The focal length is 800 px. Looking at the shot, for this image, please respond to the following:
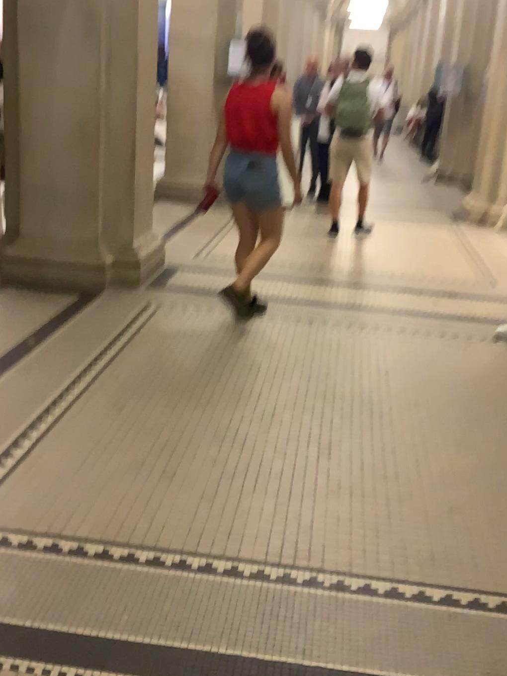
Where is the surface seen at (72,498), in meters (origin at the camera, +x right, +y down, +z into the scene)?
(-0.62, 0.55, 2.78)

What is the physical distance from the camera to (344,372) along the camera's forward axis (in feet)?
13.7

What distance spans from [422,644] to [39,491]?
1372 millimetres

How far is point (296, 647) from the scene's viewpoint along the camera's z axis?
7.20ft

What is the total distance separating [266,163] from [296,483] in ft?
7.18

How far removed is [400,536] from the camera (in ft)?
8.88

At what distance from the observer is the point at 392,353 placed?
4501 millimetres

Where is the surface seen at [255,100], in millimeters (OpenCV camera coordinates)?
(10, -1346, 4434)

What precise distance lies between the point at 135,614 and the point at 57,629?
0.68ft

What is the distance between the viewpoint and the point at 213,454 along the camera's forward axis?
319cm

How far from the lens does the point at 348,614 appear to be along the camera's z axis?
2.31 meters

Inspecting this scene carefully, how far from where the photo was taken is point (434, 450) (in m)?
3.33

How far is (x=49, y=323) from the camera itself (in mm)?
4516

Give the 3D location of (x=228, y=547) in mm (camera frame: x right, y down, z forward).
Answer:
(-77, 662, 2583)

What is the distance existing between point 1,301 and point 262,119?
1910 millimetres

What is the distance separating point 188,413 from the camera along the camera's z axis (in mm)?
3550

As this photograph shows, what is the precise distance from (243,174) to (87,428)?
6.22ft
